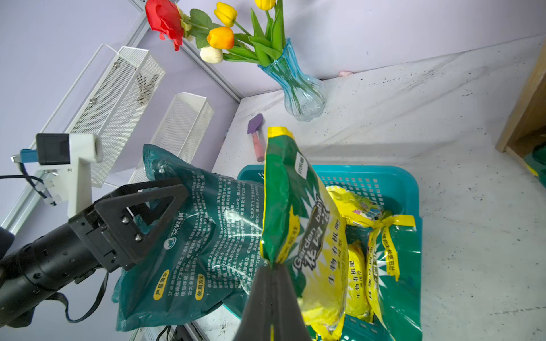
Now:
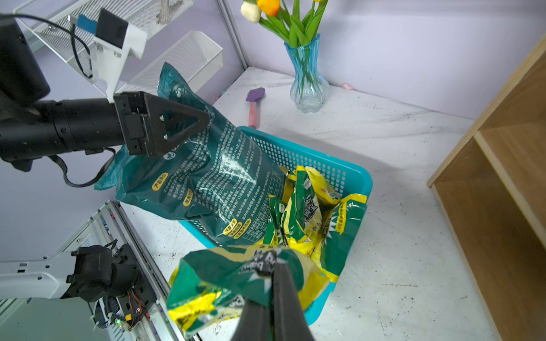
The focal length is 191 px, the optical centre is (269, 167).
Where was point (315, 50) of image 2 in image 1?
[292, 55]
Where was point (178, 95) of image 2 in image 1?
[163, 173]
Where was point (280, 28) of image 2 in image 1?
[246, 54]
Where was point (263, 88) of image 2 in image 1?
[260, 113]
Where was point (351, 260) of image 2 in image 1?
[429, 287]
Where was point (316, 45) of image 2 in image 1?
[290, 50]
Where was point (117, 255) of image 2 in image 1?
[173, 338]
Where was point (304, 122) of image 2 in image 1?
[312, 131]
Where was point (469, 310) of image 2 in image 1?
out of view
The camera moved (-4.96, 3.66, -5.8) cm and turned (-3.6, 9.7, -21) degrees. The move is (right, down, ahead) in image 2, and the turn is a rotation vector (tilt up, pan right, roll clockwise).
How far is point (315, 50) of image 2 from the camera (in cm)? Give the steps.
Match in image 1: (292, 55)
Lens distortion: small, but non-square pixels can throw off triangulation
Depth ~ 46.3 cm
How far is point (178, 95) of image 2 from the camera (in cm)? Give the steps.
Match in image 1: (163, 173)
Lens distortion: small
Corrected for the turn = (163, 173) rotated by (3.6, -9.7, 21) degrees = (124, 112)
Disparity in x = 124 - 178 = -54 px
Pixels from centre = 124 - 269 = -145 px
Depth = (focal length * move right - pixels from centre * move ahead) / disparity = (191 * (-4.96) - (-145) * (-5.8)) / (-54) = (-947.36 - 841) / (-54) = -1788.36 / (-54) = 33.1 cm
